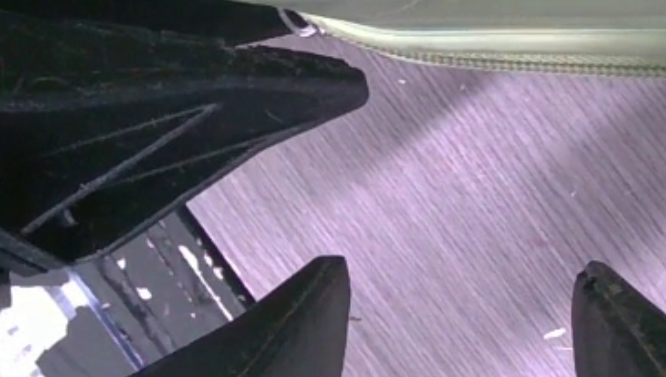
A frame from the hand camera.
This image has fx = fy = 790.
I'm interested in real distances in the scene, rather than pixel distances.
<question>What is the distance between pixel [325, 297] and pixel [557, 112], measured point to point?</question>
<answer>0.178 metres</answer>
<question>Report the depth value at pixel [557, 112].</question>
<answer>0.277 metres</answer>
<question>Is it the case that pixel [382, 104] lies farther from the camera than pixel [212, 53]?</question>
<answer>yes</answer>
